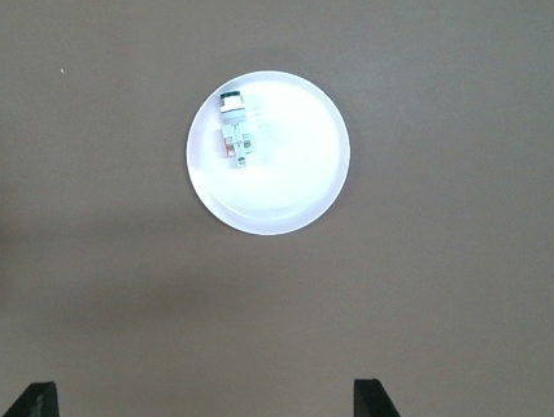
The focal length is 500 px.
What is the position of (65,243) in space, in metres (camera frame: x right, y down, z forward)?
(-0.254, 0.042, 0.587)

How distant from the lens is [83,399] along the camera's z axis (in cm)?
60.9

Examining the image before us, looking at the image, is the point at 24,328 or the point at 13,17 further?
the point at 24,328

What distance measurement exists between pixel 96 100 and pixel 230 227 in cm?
21.5

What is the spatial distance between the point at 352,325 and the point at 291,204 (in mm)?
163

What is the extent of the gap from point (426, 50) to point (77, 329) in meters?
0.53

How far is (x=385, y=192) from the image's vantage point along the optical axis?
23.38 inches

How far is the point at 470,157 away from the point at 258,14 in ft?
0.96

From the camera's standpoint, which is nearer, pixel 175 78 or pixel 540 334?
pixel 175 78

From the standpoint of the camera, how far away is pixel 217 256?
1.953ft

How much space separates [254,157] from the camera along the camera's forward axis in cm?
58.3

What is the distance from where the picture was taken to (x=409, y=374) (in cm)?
62.0

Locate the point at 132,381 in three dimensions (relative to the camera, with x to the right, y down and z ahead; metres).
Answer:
(-0.178, 0.214, 0.608)

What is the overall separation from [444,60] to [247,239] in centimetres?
30.3

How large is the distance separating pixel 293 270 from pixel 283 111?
187 mm

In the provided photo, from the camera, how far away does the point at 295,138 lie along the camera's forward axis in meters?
0.58

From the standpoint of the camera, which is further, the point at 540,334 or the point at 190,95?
the point at 540,334

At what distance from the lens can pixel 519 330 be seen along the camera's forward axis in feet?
2.03

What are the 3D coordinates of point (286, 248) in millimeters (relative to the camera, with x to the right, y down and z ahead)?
(10, 47, 597)

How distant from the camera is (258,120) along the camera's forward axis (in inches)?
22.71

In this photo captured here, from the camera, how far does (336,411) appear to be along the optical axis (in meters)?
0.62
